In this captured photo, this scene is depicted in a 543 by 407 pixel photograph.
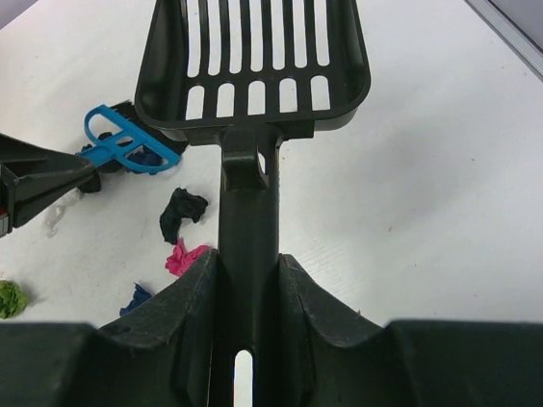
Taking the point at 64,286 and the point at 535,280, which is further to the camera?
the point at 64,286

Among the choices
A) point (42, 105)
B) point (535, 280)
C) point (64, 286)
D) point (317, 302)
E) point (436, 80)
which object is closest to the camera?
point (317, 302)

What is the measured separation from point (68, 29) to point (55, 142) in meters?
0.165

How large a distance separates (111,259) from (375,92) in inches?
12.43

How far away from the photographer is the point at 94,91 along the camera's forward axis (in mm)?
458

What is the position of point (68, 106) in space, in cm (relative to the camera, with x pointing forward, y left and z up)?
(46.4, 25.3, 12.2)

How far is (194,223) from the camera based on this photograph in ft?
1.239

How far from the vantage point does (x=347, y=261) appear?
1.086 feet

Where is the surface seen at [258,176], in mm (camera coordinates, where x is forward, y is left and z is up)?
(130, 5, 9)

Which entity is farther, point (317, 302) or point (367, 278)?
point (367, 278)

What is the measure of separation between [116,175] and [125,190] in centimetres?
2.3

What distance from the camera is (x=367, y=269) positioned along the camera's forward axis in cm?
32.5

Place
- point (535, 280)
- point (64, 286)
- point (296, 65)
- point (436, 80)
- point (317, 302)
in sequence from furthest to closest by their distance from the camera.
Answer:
point (64, 286), point (436, 80), point (535, 280), point (296, 65), point (317, 302)

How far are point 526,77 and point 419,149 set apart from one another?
0.105m

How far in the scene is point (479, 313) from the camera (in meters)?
0.296

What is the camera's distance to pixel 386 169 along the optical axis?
34.1 cm

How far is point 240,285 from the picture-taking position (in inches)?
4.86

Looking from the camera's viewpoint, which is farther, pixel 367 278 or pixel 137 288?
pixel 137 288

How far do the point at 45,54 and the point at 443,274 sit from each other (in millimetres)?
546

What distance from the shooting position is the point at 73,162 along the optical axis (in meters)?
0.323

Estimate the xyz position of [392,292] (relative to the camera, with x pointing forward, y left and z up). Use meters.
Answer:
(0.316, -0.100, -0.074)

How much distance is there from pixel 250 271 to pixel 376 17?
1.136 feet

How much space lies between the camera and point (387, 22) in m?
0.377
